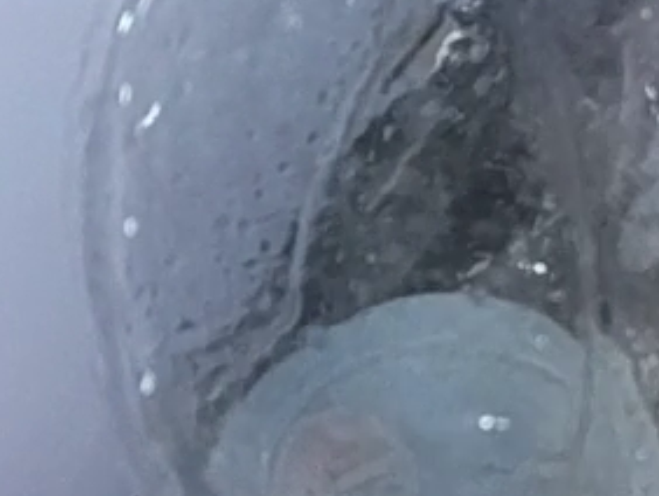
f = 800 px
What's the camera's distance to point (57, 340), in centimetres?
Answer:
56.8 centimetres
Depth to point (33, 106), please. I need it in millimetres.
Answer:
531 millimetres
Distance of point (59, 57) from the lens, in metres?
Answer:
0.533 metres
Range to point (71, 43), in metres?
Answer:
0.535 metres
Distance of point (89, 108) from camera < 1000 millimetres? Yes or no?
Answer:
yes
